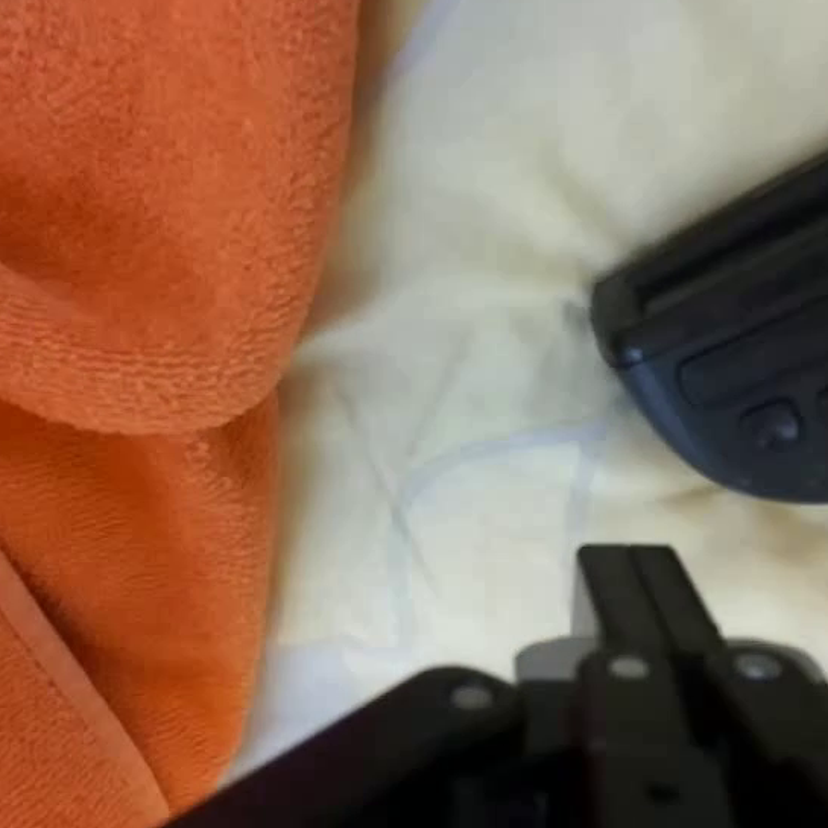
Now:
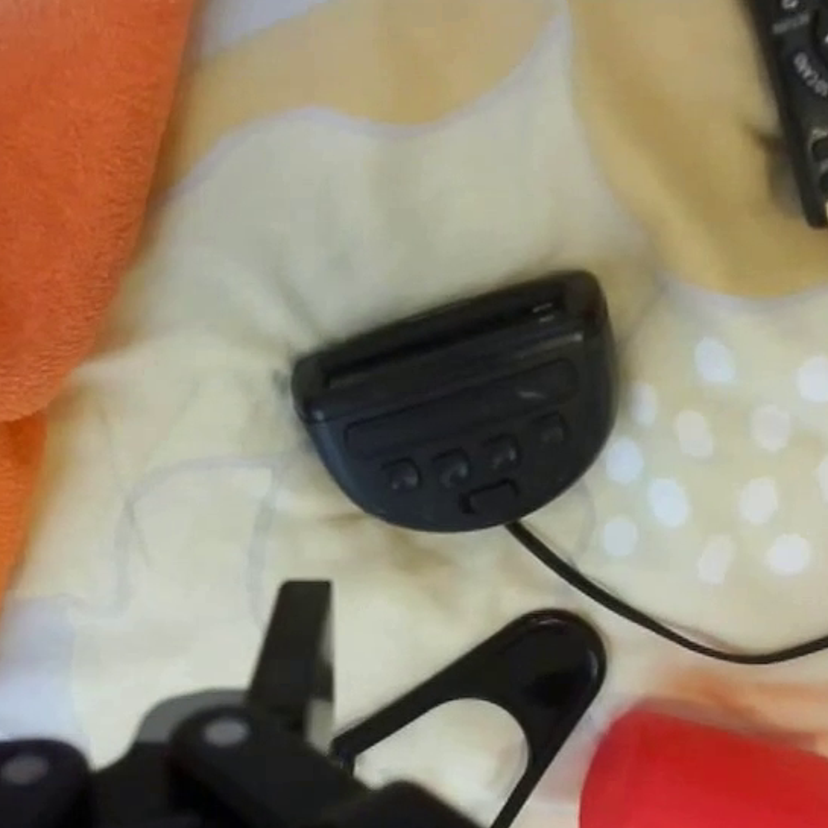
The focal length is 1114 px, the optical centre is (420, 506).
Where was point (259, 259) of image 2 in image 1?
[521, 144]
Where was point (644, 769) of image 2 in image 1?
out of view
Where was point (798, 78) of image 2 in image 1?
out of view
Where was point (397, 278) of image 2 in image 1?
[729, 132]
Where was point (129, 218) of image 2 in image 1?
[330, 115]
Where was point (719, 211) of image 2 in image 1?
out of view
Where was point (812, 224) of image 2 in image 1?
out of view
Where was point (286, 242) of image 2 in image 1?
[557, 111]
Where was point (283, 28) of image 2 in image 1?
out of view
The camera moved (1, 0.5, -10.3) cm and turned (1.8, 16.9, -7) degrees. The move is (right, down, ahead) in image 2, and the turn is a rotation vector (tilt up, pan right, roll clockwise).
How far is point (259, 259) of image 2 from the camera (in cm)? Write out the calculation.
Match in image 1: (521, 144)
Lens distortion: small
Without the rotation = (521, 144) rotated by (-1.8, -16.9, 7) degrees = (232, 173)
Shift in y = 173 - 259 = -86 px
Pixels from centre = 173 - 506 = -333 px
Depth = (focal length * move down - pixels from centre * move ahead) / shift = (1114 * 0.5 - (-333) * (-10.3)) / (-86) = (557 - 3429.9) / (-86) = -2872.9 / (-86) = 33.4 cm
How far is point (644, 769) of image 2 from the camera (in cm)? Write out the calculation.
Match in image 1: out of view, so can't triangulate
Estimated depth ~ 38.9 cm
